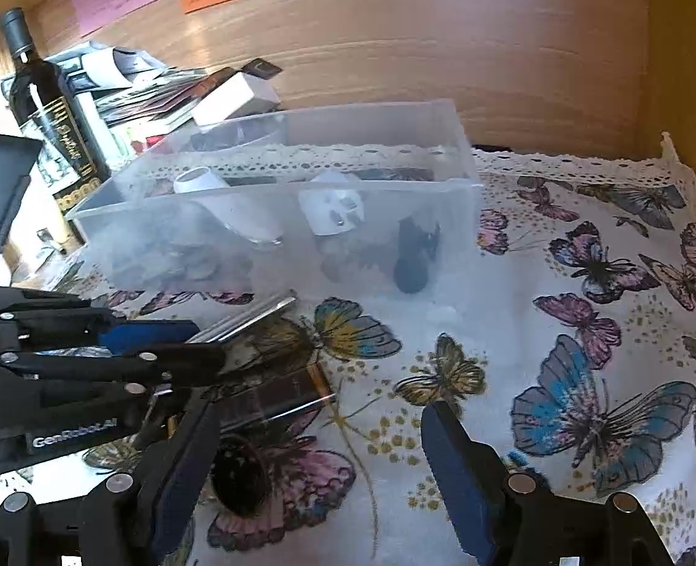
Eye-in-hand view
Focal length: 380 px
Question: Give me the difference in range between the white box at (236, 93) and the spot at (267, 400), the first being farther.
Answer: With the spot at (267, 400) set to zero depth, the white box at (236, 93) sits at 17.8 centimetres.

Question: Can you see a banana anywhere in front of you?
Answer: No, there is no banana in view.

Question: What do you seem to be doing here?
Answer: I seem to be handling small items on a table, probably moving them to or from a container.

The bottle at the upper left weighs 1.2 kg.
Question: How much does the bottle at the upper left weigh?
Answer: It weighs 1.2 kg.

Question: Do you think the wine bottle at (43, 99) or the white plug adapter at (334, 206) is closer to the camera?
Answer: The wine bottle at (43, 99) and the white plug adapter at (334, 206) differ in depth, and the closer of them is the white plug adapter.

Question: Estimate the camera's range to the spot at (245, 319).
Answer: The camera sees the spot at (245, 319) at a depth of 20.9 centimetres.

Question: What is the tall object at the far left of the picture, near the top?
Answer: It is a dark bottle with a label, which looks like a wine bottle.

